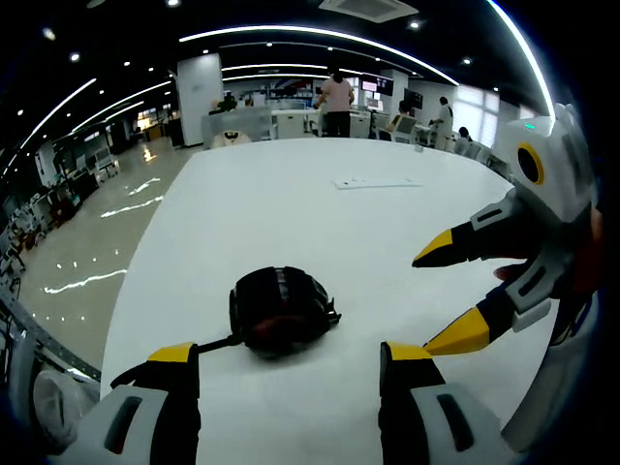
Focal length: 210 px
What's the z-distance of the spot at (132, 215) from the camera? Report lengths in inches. around 78.6 in
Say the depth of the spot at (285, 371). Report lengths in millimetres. around 175 mm
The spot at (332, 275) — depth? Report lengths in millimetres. around 270 mm
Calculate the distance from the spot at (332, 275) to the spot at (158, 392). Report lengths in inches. around 9.6 in
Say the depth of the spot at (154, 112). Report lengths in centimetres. around 397.9 cm
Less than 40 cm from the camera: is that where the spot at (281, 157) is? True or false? false
